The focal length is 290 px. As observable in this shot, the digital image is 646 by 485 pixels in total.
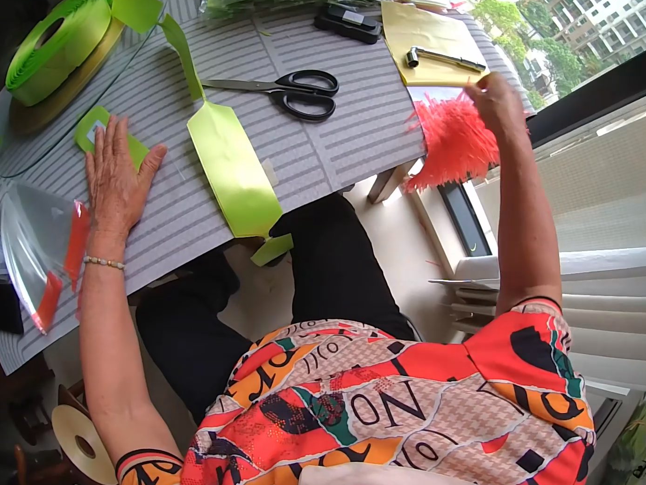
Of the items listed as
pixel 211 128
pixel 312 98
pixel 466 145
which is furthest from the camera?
pixel 466 145

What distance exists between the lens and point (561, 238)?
5091 millimetres

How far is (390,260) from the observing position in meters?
1.163

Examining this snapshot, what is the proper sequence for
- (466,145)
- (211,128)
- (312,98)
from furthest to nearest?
(466,145) → (312,98) → (211,128)

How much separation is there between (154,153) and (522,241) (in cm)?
44.3

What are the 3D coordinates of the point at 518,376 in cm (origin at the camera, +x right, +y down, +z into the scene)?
(15.8, 11.5, 17.9)

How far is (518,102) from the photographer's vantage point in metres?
0.283

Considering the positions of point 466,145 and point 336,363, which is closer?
point 336,363

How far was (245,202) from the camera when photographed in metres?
0.323

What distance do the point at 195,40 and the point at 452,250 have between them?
1.146 meters

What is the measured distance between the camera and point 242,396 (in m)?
0.302

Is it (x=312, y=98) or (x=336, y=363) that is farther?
(x=312, y=98)

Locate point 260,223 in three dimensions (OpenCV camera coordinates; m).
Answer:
(-0.073, -0.022, 0.332)

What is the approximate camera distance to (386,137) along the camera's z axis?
35.7cm

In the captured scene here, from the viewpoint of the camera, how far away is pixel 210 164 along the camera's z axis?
30.5 cm

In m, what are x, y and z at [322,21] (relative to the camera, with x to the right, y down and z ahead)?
(-0.015, -0.356, 0.364)

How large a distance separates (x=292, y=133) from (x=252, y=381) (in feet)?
1.021

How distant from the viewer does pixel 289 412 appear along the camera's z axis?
24.4cm

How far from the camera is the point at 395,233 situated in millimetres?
1182

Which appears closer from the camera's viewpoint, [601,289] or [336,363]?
[336,363]

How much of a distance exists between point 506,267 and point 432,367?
0.169m

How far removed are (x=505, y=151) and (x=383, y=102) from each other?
0.181m

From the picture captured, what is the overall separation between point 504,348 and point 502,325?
0.033m
